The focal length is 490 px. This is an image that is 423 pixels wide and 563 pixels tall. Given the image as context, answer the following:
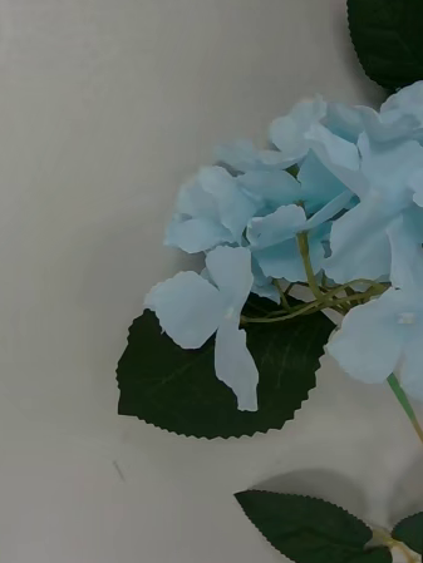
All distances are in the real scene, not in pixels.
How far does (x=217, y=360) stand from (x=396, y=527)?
0.550 ft

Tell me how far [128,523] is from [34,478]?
0.181 ft

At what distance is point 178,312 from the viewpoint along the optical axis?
0.679 feet

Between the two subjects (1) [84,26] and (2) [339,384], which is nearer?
(1) [84,26]

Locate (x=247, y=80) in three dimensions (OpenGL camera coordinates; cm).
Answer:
(1.8, 9.8, -23.5)

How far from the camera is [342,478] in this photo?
0.279 metres

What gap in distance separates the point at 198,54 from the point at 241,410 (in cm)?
16.5

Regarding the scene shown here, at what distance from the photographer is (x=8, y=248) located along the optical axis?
0.756ft

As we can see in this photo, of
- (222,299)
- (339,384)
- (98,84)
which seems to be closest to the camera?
(222,299)

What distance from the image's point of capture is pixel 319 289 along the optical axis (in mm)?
197

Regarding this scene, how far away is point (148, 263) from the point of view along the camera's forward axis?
0.795ft

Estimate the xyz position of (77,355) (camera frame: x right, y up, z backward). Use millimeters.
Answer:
(-66, -36, -244)

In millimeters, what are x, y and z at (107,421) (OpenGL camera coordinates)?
(-53, -71, -252)

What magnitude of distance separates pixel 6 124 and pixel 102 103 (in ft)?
0.146

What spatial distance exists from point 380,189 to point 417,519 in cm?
20.5

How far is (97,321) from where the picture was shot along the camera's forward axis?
9.56 inches

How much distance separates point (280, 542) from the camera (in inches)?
10.78

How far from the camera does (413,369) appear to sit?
171 millimetres

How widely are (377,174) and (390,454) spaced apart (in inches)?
7.11

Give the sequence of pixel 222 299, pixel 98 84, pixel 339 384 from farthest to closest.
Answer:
pixel 339 384
pixel 98 84
pixel 222 299

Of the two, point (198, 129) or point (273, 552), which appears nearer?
point (198, 129)

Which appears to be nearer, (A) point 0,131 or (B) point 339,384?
(A) point 0,131

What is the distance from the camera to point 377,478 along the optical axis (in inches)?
11.15
